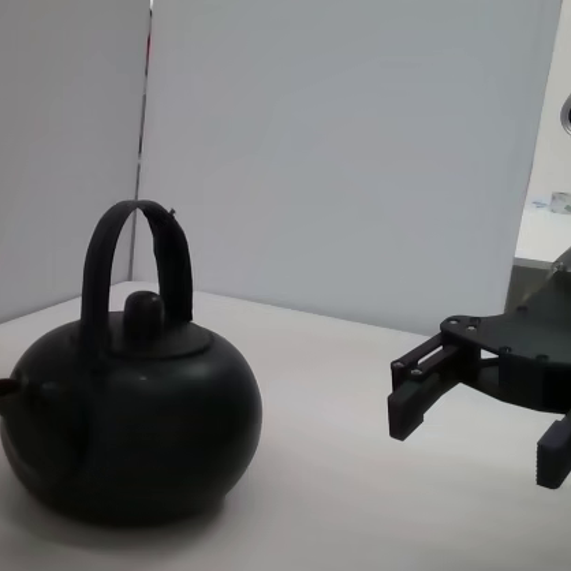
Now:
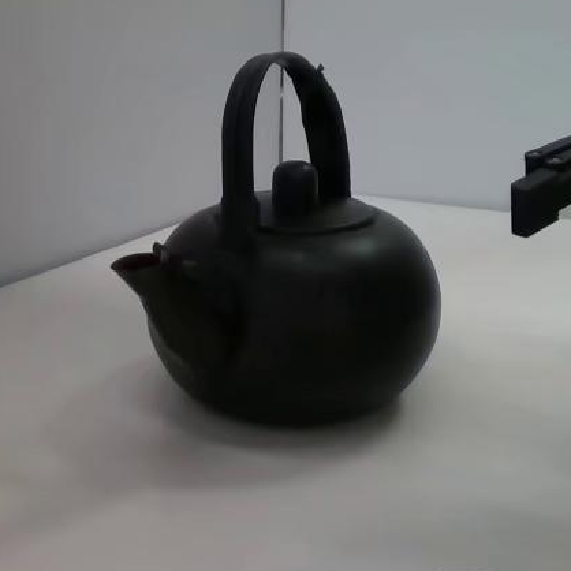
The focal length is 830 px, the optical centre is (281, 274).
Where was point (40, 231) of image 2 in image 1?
out of view
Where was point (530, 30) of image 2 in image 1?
[359, 163]
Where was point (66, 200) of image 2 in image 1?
out of view
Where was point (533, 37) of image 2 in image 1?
[361, 169]
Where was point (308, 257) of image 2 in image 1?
[150, 380]
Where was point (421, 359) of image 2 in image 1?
[243, 468]
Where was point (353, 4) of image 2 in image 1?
[208, 122]
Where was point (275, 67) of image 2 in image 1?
[133, 170]
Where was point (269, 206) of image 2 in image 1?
[120, 332]
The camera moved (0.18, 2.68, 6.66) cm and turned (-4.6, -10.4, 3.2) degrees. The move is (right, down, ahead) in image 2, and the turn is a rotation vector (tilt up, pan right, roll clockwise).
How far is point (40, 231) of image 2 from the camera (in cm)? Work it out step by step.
Match in image 1: out of view, so can't triangulate
Depth ≈ 57.5 cm
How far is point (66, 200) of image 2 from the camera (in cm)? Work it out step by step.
Match in image 1: out of view, so can't triangulate
Depth ≈ 59.1 cm
